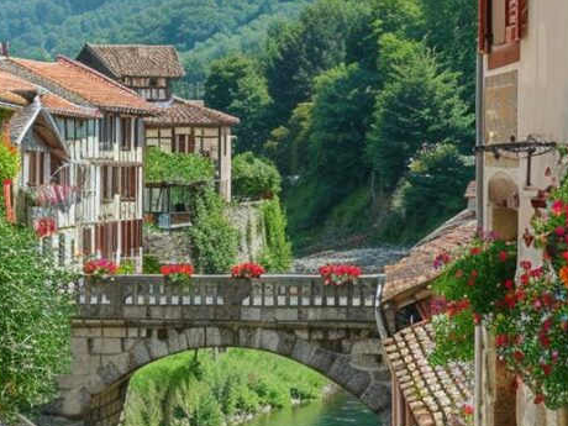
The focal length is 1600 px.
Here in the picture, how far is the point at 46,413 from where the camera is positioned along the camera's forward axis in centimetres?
3393

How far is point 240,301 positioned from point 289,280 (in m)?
1.06

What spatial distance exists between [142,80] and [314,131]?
883 cm

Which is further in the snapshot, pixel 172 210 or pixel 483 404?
pixel 172 210

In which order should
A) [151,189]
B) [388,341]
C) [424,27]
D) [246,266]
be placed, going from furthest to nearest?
1. [424,27]
2. [151,189]
3. [246,266]
4. [388,341]

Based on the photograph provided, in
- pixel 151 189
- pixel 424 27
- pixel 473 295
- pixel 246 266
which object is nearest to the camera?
pixel 473 295

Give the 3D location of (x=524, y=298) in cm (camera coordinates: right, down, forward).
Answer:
(112, 40, 756)

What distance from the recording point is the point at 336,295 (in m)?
30.6

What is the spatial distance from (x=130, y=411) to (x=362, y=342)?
33.4 feet

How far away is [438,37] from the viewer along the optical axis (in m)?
70.8

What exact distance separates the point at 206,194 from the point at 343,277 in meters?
27.7

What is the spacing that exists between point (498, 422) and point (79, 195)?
33.2 metres

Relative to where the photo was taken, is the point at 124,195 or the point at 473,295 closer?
the point at 473,295

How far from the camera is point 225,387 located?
149 feet

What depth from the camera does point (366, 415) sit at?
4580cm

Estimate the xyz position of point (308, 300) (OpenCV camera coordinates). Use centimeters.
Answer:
(45, 166, 3039)

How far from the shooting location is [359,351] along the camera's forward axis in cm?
3055

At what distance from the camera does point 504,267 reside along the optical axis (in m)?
9.14

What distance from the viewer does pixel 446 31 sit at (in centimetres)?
7041

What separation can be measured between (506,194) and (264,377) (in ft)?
123

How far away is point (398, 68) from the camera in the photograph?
6572 centimetres

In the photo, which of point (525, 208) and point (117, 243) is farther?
point (117, 243)

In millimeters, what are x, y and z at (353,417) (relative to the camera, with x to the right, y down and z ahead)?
(1962, 5785, 45439)
